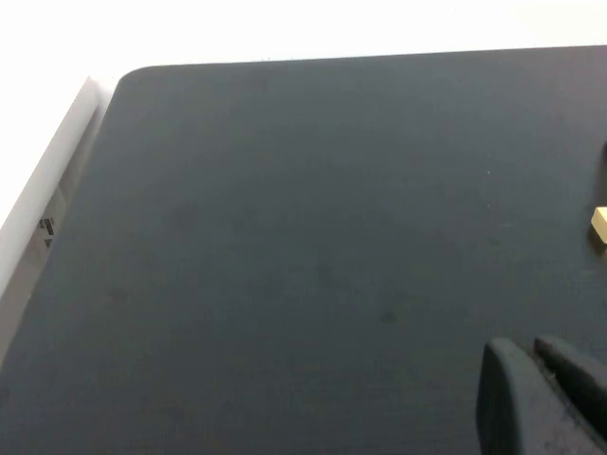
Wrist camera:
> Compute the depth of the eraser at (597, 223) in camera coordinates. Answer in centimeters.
35.6
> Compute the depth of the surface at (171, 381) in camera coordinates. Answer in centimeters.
28.8
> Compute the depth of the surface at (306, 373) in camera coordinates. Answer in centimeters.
28.7
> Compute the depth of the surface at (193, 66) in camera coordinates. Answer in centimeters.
56.5
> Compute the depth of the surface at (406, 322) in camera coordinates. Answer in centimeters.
30.9
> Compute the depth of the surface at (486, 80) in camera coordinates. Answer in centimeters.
51.6
